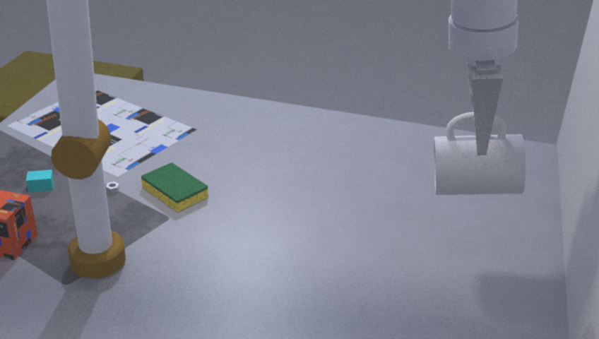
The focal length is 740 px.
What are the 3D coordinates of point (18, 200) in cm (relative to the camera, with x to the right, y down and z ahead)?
(-41.4, 4.5, 109.7)

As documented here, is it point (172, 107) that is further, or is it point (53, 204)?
point (172, 107)

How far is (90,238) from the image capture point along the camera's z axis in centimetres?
104.6

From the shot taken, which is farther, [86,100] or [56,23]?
[86,100]

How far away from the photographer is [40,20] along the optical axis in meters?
4.347

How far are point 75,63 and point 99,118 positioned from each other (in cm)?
57.6

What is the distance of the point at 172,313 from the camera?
3.332 feet

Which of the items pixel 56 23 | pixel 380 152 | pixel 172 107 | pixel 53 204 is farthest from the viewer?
pixel 172 107

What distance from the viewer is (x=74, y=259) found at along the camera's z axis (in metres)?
1.055

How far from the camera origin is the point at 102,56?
3.955 metres

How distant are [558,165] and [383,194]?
13.87 inches

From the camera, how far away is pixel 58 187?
125.9cm

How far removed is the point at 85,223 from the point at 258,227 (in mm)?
278

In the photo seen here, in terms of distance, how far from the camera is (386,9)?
4697mm

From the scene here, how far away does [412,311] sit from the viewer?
40.73 inches

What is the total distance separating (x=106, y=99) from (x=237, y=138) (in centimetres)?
31.2

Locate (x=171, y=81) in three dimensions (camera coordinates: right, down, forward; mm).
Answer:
(-642, -440, 3728)
